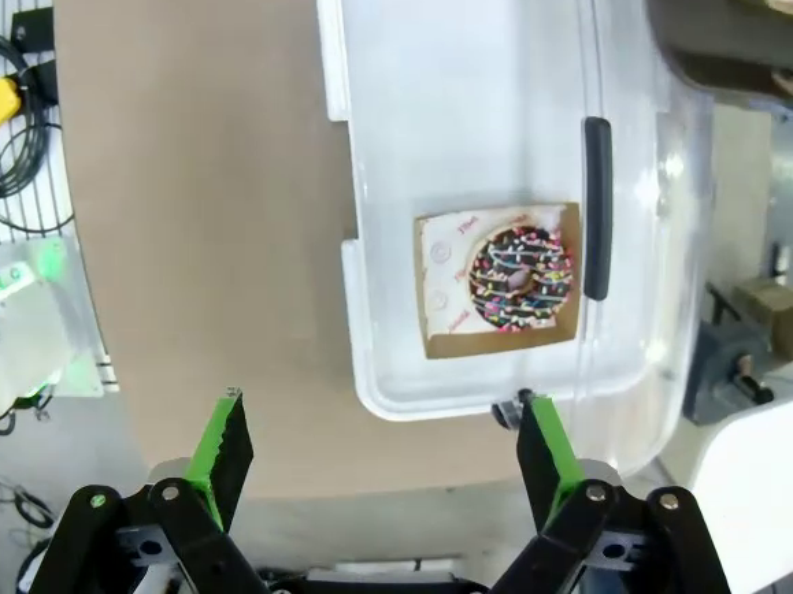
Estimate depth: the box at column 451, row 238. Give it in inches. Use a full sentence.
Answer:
The box at column 451, row 238 sits 16 inches from the camera.
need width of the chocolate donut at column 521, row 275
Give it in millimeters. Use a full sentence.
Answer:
The breadth of the chocolate donut at column 521, row 275 is about 91 millimeters.
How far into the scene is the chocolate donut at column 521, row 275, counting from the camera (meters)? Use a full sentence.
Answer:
Looking through the camera, the chocolate donut at column 521, row 275 is about 0.41 meters away.
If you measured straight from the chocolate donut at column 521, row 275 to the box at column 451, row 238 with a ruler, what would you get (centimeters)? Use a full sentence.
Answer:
The distance from the chocolate donut at column 521, row 275 to the box at column 451, row 238 is 7 centimeters.
